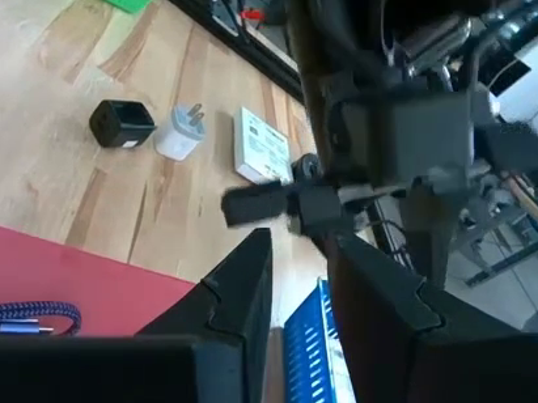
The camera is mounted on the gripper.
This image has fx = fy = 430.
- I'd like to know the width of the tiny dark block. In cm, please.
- Around 5.1 cm across.
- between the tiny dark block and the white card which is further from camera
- the white card
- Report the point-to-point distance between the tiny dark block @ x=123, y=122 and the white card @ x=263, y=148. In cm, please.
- About 20.4 cm.
